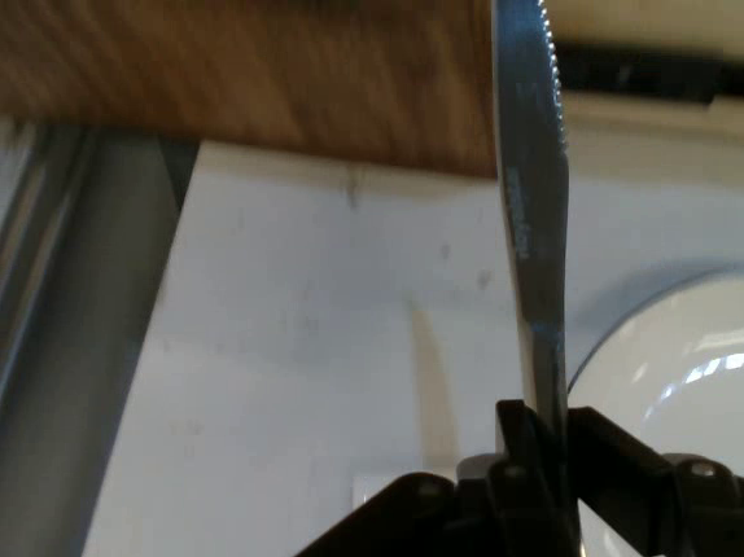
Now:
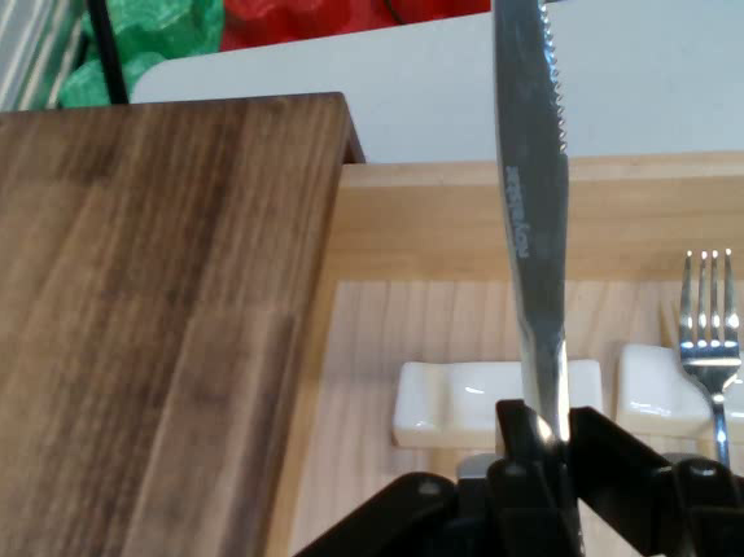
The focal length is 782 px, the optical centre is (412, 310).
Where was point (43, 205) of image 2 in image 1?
out of view
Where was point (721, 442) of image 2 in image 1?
out of view
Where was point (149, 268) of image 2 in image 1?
out of view
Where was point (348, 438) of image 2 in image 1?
out of view
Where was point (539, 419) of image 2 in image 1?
moved
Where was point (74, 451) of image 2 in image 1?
out of view
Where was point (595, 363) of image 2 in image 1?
out of view
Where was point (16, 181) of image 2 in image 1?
out of view
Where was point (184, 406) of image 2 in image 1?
out of view
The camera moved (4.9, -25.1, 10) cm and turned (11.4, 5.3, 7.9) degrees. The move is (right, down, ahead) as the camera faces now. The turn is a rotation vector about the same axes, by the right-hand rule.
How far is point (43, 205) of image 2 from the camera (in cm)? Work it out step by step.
In image 1: out of view, so can't triangulate
Depth by eye ≈ 39.9 cm
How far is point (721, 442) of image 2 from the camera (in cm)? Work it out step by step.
In image 1: out of view, so can't triangulate
Depth by eye ≈ 36.8 cm
